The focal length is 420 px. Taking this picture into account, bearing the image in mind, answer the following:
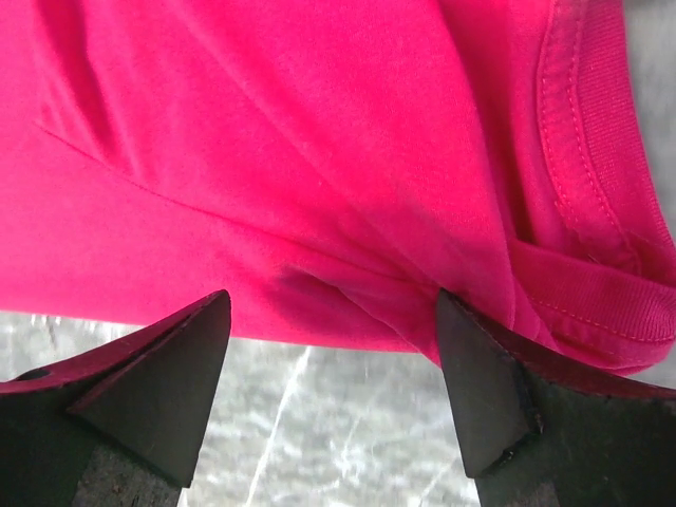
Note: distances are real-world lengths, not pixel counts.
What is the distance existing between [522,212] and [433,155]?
0.107 ft

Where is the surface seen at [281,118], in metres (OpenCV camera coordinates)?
(-0.022, -0.045, 0.140)

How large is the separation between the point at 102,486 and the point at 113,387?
0.060 feet

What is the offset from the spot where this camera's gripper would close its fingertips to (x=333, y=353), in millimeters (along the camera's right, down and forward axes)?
(0, 24, 25)

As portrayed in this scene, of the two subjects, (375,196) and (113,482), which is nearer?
(113,482)

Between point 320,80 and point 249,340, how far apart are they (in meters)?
0.12

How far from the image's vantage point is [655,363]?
132 mm

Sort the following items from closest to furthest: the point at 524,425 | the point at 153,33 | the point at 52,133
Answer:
1. the point at 524,425
2. the point at 153,33
3. the point at 52,133

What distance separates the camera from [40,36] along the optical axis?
0.514ft

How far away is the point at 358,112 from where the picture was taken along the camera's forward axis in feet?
0.42

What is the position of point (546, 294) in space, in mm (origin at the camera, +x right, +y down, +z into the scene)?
(61, 13, 126)

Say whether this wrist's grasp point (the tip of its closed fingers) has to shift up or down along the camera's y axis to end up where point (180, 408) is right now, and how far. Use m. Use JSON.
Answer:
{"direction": "down", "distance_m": 0.021}

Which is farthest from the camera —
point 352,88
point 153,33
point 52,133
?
point 52,133

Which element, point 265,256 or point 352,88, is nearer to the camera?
point 352,88

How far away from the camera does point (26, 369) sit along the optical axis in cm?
25.8

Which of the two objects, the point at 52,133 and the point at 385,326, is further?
the point at 52,133

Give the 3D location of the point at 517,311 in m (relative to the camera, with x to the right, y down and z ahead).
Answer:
(0.052, 0.018, 0.127)

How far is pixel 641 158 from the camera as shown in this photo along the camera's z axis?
0.366 feet

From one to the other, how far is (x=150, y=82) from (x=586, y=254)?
163 millimetres

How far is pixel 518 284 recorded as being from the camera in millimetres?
127

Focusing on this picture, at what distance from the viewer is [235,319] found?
0.17 meters

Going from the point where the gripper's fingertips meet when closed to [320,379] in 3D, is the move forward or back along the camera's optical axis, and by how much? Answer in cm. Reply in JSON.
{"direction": "forward", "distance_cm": 3.2}

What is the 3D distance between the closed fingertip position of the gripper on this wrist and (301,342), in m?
0.03

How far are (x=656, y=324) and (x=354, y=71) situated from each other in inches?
4.47

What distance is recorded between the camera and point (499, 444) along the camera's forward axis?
0.288 ft

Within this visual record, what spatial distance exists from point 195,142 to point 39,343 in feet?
0.60

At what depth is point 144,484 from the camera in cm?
8.8
